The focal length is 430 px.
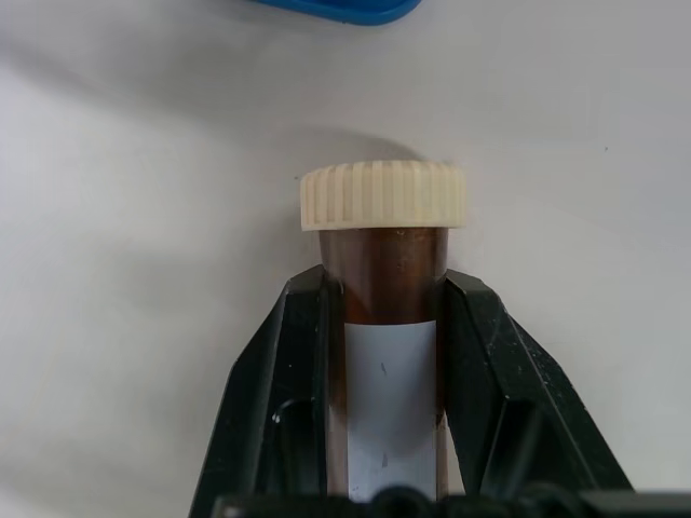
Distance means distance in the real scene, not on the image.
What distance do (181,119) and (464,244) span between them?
3.03 inches

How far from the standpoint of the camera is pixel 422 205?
75 mm

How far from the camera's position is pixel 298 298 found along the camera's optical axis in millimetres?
79

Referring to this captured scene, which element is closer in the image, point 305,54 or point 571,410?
point 571,410

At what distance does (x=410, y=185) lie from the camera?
0.075 metres

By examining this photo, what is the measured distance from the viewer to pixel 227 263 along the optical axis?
0.105m

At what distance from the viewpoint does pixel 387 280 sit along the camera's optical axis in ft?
0.256

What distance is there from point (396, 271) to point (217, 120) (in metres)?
0.062

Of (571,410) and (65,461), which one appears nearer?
(571,410)

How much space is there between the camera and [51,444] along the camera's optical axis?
108 millimetres

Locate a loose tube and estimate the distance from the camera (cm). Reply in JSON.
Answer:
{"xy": [384, 302], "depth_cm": 7.8}

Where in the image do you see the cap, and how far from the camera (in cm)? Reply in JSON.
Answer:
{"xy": [383, 195], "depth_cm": 7.4}

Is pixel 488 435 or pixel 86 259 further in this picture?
pixel 86 259

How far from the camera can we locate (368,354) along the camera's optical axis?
0.261ft

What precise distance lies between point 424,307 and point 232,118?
6.6cm

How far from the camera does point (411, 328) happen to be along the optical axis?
0.079 m

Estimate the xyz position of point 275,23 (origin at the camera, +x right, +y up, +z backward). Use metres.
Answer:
(-0.017, 0.058, -0.104)

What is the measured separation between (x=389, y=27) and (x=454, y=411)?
3.51 inches

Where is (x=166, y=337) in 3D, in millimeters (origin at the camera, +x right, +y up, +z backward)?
(-45, -20, -106)
